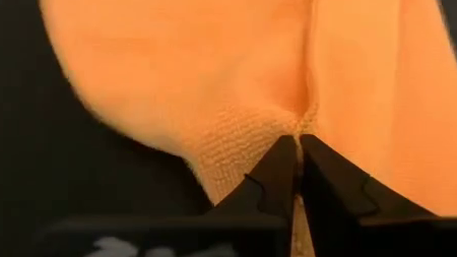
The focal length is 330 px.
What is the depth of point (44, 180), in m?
0.13
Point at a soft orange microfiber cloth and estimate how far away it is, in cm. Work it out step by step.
Pixel: (246, 27)
Edge pixels: (61, 61), (455, 61)
Apparent size = 455 - 61 = 394 px
Real size ≈ 19.2 cm
Depth = focal length * real size / apparent size = 330 * 19.2 / 394 = 16.1 cm
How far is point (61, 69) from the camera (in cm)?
15.5
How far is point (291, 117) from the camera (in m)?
0.13
